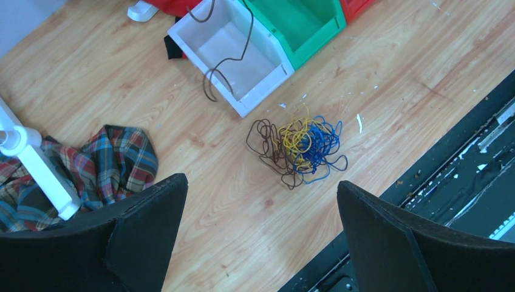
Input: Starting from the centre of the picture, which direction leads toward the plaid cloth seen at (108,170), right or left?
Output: left
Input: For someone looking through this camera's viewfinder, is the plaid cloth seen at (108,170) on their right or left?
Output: left
